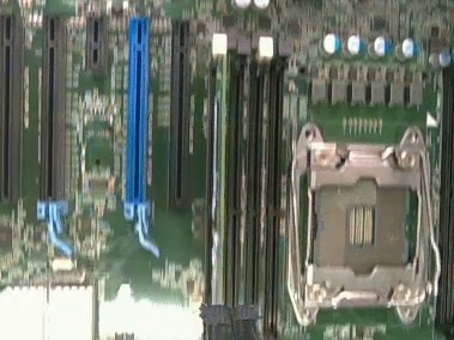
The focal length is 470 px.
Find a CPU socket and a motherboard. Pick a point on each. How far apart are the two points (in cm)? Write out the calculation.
CPU socket: pixel (361, 204), depth: about 24.4 cm
Motherboard: pixel (265, 115), depth: about 23.9 cm
Offset in the image plane: about 6.8 cm
Depth offset = 24.4 - 23.9 = 0.5 cm
Total distance = sqrt(offset in the image plane^2 + depth offset^2) = sqrt(6.8^2 + 0.5^2) = 6.8 cm
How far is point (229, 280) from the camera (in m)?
0.238
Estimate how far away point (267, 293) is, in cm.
24.2
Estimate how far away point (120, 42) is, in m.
0.234
